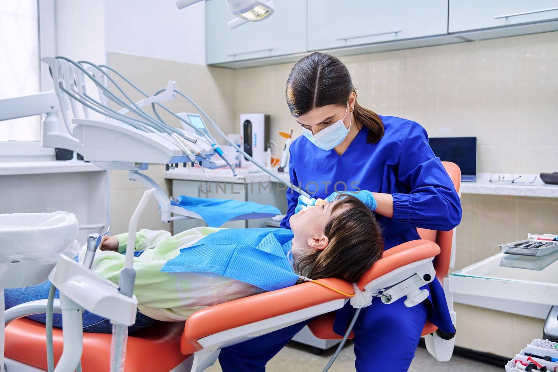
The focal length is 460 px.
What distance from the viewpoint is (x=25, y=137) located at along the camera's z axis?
2.59m

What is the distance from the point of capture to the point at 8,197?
214 centimetres

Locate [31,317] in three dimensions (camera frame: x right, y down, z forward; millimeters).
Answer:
(-636, 338, 1180)

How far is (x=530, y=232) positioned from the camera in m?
2.23

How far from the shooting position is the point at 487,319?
236cm

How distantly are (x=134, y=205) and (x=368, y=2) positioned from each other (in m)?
1.78

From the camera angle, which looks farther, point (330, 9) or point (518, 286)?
point (330, 9)

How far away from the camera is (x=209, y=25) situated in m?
3.17

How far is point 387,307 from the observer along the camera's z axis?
1266mm

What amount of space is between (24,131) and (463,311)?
2611 millimetres

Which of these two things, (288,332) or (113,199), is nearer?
(288,332)

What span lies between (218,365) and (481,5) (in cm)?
210

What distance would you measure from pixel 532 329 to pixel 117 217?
229 centimetres

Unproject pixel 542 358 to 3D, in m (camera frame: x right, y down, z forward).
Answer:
(0.72, 0.47, 1.25)

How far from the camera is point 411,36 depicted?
2305 millimetres

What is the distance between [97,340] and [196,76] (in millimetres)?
2407

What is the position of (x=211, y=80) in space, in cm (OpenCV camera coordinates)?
(-48, -76, 327)

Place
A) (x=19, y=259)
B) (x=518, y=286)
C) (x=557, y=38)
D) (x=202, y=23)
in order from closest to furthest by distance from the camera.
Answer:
(x=19, y=259)
(x=518, y=286)
(x=557, y=38)
(x=202, y=23)

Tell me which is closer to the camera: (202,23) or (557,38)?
(557,38)

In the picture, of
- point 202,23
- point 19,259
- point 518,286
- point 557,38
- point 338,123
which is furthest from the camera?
point 202,23

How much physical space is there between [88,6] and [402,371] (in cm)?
253

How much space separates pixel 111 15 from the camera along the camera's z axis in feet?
8.60

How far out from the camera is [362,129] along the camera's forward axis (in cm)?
151
